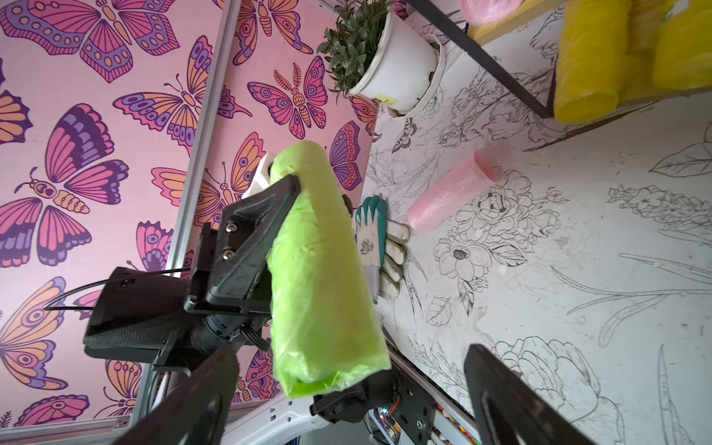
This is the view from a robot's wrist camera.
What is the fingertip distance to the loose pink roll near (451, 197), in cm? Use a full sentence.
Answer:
The loose pink roll near (451, 197) lies roughly 32.2 cm from the fingertips.
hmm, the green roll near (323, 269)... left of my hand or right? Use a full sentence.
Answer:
With the gripper as reference, the green roll near (323, 269) sits to the left.
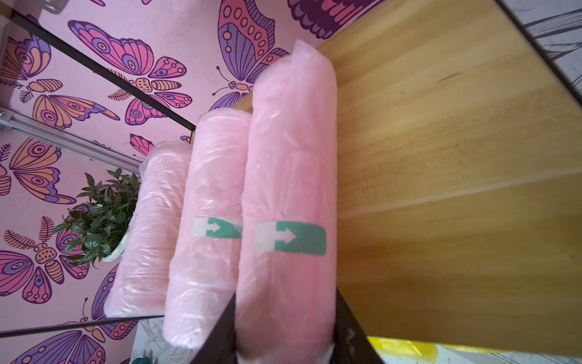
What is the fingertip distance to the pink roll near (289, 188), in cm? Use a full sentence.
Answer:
The pink roll near (289, 188) lies roughly 4.9 cm from the fingertips.
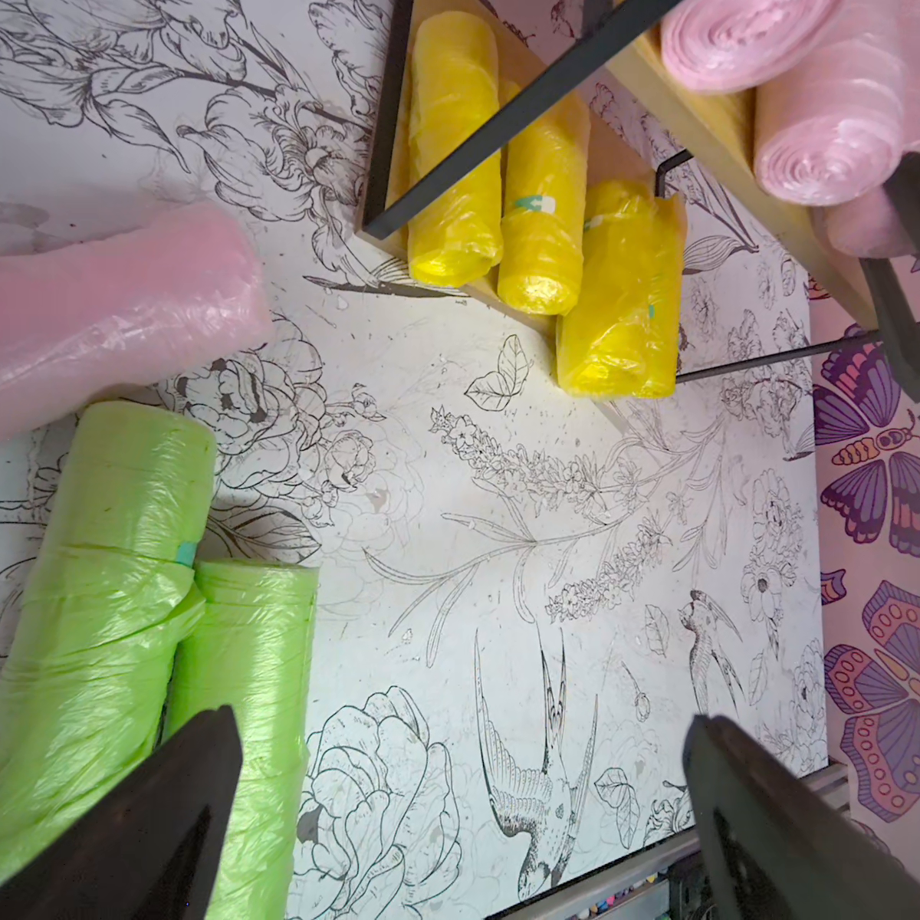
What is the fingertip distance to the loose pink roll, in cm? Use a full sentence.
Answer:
The loose pink roll lies roughly 18.8 cm from the fingertips.
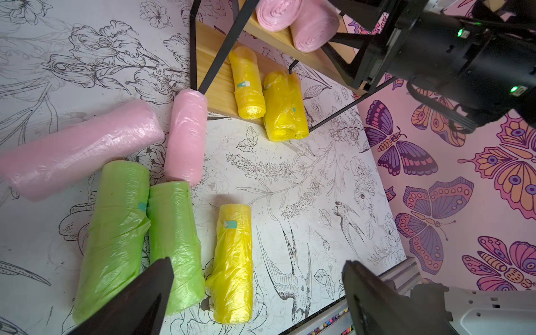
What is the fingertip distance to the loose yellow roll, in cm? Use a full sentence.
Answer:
The loose yellow roll lies roughly 17.4 cm from the fingertips.
